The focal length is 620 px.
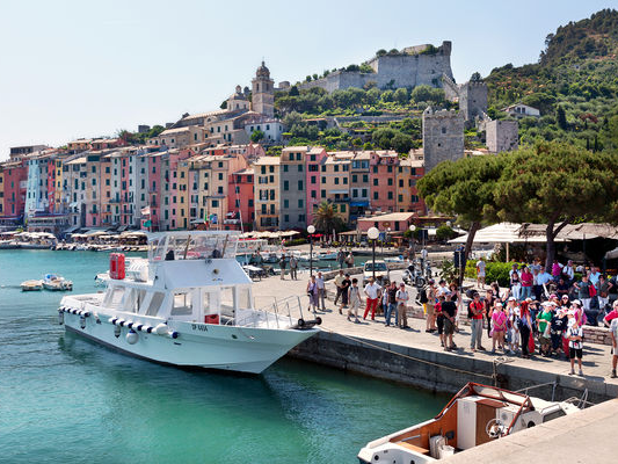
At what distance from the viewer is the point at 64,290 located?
132 ft

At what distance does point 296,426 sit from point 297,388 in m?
2.63

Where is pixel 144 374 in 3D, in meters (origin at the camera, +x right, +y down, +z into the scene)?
(-4.78, 4.12, 17.77)

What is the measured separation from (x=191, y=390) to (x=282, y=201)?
63.3 m

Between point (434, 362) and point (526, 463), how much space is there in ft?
22.0

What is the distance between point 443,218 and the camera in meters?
73.4

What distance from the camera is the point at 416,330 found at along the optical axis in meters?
17.6

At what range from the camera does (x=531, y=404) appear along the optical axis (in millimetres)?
10127

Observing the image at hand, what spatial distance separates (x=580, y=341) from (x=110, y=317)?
1437cm

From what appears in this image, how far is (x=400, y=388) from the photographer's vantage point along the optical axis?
15.4m

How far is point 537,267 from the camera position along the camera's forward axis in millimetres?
20353

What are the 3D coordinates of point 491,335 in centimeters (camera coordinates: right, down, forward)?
(440, 251, 1503)

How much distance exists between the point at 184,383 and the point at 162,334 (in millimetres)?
1642

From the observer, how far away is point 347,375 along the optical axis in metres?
16.8

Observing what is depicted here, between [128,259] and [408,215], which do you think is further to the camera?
[408,215]

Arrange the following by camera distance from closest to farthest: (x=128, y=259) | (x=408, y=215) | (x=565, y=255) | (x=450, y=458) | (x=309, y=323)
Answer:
1. (x=450, y=458)
2. (x=309, y=323)
3. (x=128, y=259)
4. (x=565, y=255)
5. (x=408, y=215)

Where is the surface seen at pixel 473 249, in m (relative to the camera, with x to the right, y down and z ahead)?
(13.24, 1.45, 49.95)

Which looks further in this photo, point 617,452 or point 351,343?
point 351,343

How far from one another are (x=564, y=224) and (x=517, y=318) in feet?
33.9

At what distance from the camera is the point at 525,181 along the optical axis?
2208 centimetres

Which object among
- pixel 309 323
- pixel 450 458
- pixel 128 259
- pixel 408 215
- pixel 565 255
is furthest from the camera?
pixel 408 215

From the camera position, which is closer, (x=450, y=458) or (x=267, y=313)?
(x=450, y=458)

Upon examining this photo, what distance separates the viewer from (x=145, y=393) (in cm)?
1610
